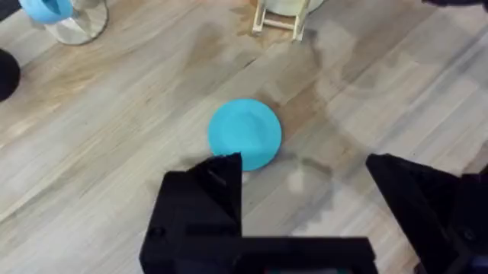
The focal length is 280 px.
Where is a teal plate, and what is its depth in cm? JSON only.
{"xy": [245, 133], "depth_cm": 43.6}
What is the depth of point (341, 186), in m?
0.43
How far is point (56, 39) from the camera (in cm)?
45.4
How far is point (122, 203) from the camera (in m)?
0.42
